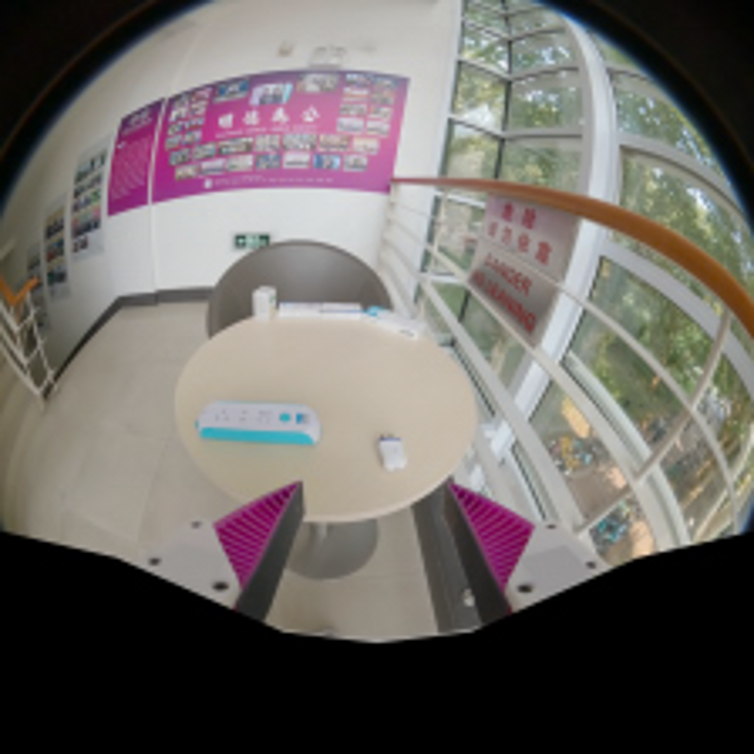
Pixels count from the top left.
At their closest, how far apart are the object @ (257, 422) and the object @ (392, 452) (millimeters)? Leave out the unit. 89
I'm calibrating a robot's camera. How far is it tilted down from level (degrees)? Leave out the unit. 36
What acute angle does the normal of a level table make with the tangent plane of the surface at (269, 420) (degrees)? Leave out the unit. 89
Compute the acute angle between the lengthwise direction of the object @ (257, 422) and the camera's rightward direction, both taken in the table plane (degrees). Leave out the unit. 7
